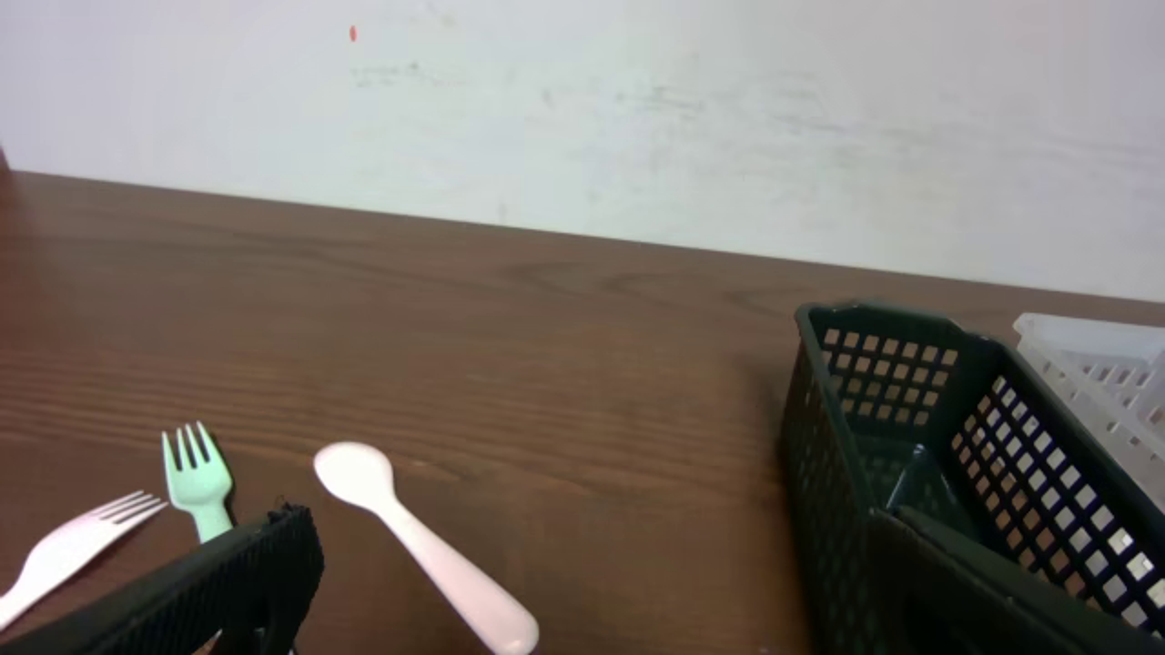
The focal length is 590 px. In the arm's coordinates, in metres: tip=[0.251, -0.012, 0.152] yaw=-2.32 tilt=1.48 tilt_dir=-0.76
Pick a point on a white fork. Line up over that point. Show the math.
White fork: pixel (79, 539)
Going straight down, the gripper lands: below the picture
Error right in the picture ≈ -0.202 m
Error up in the picture ≈ 0.107 m
Picture right, in the arm's axes = (cos(yaw), sin(yaw)) = (cos(-2.32), sin(-2.32)) = (-0.681, -0.732)
Picture up, in the arm's axes = (-sin(yaw), cos(yaw)) = (0.732, -0.681)
Move = error right × picture right + error up × picture up = -0.202 × (-0.681, -0.732) + 0.107 × (0.732, -0.681) = (0.216, 0.075) m
Target = tip + move = (0.251, -0.012) + (0.216, 0.075) = (0.467, 0.063) m
Length of the move = √(0.216² + 0.075²) = 0.229 m
Lined up already (within 0.02 m)? 0.229 ≥ 0.02, so no
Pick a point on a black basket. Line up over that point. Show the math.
Black basket: pixel (952, 475)
Going straight down, the gripper lands: below the picture
Error right in the picture ≈ 0.245 m
Error up in the picture ≈ 0.194 m
Picture right, in the arm's axes = (cos(yaw), sin(yaw)) = (cos(-2.32), sin(-2.32)) = (-0.681, -0.732)
Picture up, in the arm's axes = (-sin(yaw), cos(yaw)) = (0.732, -0.681)
Move = error right × picture right + error up × picture up = 0.245 × (-0.681, -0.732) + 0.194 × (0.732, -0.681) = (-0.025, -0.311) m
Target = tip + move = (0.251, -0.012) + (-0.025, -0.311) = (0.226, -0.323) m
Length of the move = √((-0.025)² + (-0.311)²) = 0.312 m
Lined up already (within 0.02 m)? 0.312 ≥ 0.02, so no
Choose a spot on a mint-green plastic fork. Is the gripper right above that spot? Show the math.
Mint-green plastic fork: pixel (201, 483)
Going straight down, the gripper lands: below the picture
Error right in the picture ≈ -0.170 m
Error up in the picture ≈ 0.144 m
Picture right, in the arm's axes = (cos(yaw), sin(yaw)) = (cos(-2.32), sin(-2.32)) = (-0.681, -0.732)
Picture up, in the arm's axes = (-sin(yaw), cos(yaw)) = (0.732, -0.681)
Move = error right × picture right + error up × picture up = -0.170 × (-0.681, -0.732) + 0.144 × (0.732, -0.681) = (0.221, 0.026) m
Target = tip + move = (0.251, -0.012) + (0.221, 0.026) = (0.472, 0.014) m
Length of the move = √(0.221² + 0.026²) = 0.223 m
Lined up (within 0.02 m)? 0.223 ≥ 0.02, so no
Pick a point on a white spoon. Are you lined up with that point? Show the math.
White spoon: pixel (354, 470)
Going straight down, the gripper lands: below the picture
Error right in the picture ≈ -0.101 m
Error up in the picture ≈ 0.163 m
Picture right, in the arm's axes = (cos(yaw), sin(yaw)) = (cos(-2.32), sin(-2.32)) = (-0.681, -0.732)
Picture up, in the arm's axes = (-sin(yaw), cos(yaw)) = (0.732, -0.681)
Move = error right × picture right + error up × picture up = -0.101 × (-0.681, -0.732) + 0.163 × (0.732, -0.681) = (0.188, -0.037) m
Target = tip + move = (0.251, -0.012) + (0.188, -0.037) = (0.439, -0.049) m
Length of the move = √(0.188² + (-0.037)²) = 0.192 m
Lined up (within 0.02 m)? 0.192 ≥ 0.02, so no
